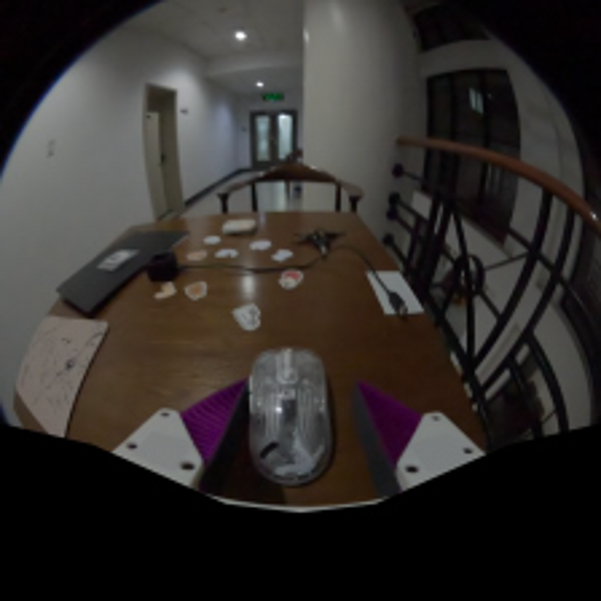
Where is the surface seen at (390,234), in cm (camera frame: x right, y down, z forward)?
(61.8, -44.9, 150.3)

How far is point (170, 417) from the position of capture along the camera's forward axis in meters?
0.096

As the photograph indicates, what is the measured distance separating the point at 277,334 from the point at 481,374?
1.490m

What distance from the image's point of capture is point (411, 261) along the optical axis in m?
1.261

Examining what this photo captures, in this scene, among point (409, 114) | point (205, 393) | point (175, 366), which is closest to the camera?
point (205, 393)

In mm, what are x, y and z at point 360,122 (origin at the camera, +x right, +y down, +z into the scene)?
(350, -1039, 1043)

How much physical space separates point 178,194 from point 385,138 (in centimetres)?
323.0

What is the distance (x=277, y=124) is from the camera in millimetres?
5255

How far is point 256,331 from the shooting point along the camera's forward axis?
260 mm

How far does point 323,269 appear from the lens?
0.369 metres

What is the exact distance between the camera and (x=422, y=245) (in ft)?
3.288

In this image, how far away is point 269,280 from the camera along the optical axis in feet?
1.122

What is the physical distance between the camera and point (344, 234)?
487 mm

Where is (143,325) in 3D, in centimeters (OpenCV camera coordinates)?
(-20.8, 3.5, 25.8)

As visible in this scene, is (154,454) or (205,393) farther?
(205,393)

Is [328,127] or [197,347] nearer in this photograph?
[197,347]

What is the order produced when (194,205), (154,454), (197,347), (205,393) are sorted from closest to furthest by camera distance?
(154,454) < (205,393) < (197,347) < (194,205)

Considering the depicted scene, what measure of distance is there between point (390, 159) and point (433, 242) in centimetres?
62.8

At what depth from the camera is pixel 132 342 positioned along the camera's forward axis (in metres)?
0.234

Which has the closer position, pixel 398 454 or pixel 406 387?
pixel 398 454

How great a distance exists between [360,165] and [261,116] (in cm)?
600.3

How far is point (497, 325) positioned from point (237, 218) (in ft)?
2.719

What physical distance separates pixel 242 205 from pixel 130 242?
10.513ft
